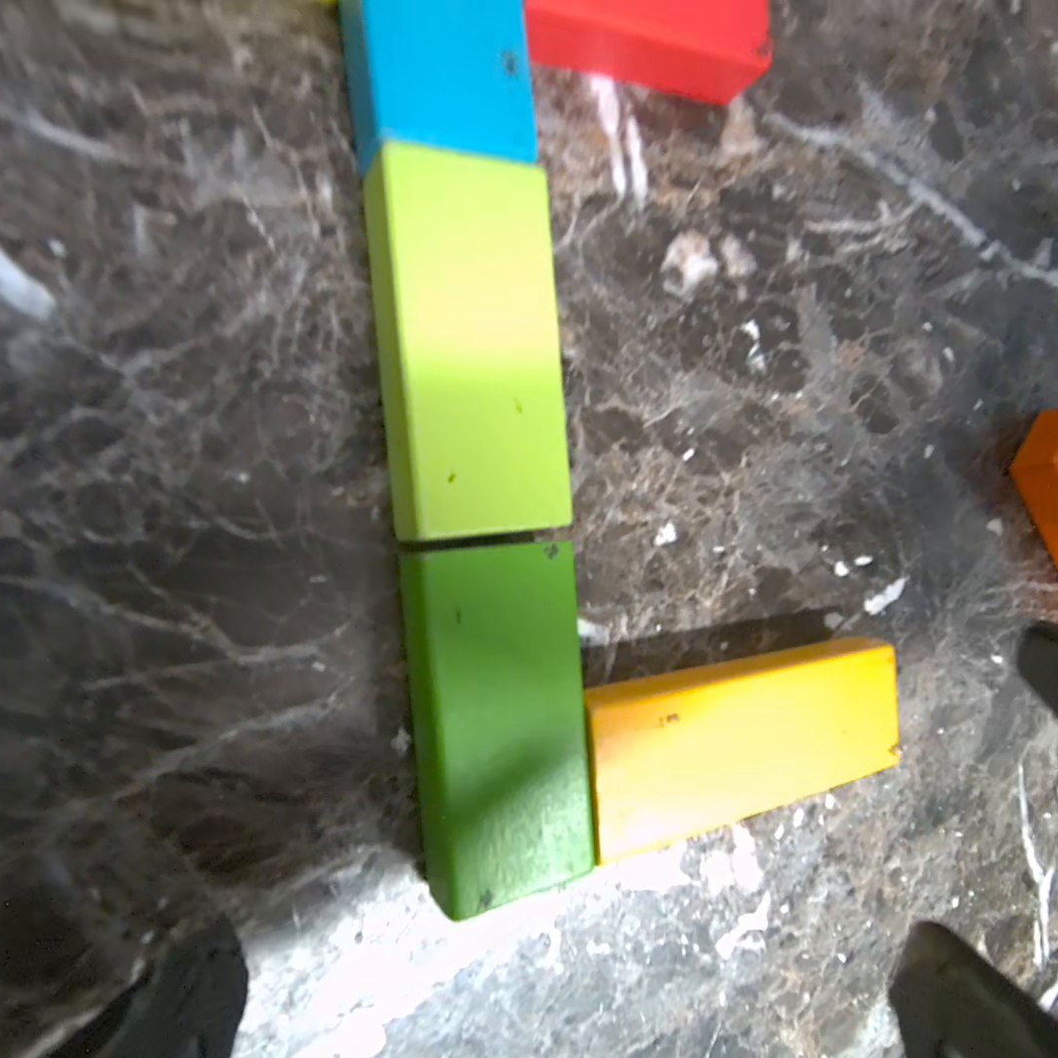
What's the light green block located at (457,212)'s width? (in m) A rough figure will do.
about 0.03 metres
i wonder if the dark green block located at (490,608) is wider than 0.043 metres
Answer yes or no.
no
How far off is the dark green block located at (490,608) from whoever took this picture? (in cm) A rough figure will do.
about 12 centimetres
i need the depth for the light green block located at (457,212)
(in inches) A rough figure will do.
about 4 inches
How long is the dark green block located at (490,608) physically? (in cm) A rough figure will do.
about 6 centimetres
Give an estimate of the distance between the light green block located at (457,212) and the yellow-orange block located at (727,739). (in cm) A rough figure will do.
about 11 centimetres
